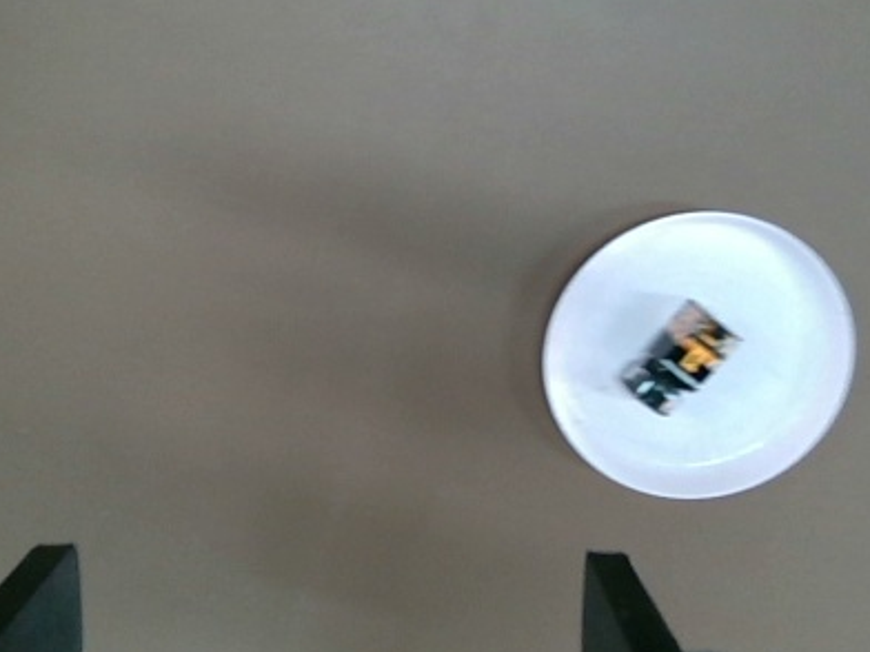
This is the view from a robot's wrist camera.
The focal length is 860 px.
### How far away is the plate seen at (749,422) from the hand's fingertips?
From the end effector fingertips to the plate seen at (749,422) it is 45 centimeters.

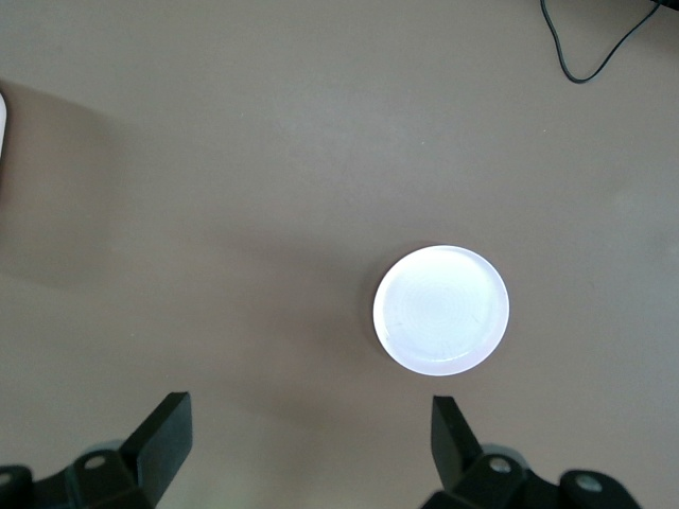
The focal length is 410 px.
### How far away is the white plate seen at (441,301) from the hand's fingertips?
From the end effector fingertips to the white plate seen at (441,301) it is 43 centimeters.

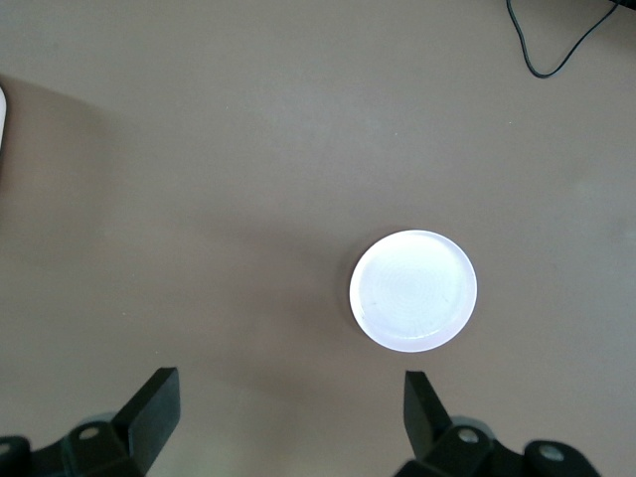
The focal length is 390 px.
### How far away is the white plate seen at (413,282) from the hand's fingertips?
From the end effector fingertips to the white plate seen at (413,282) it is 43 centimeters.

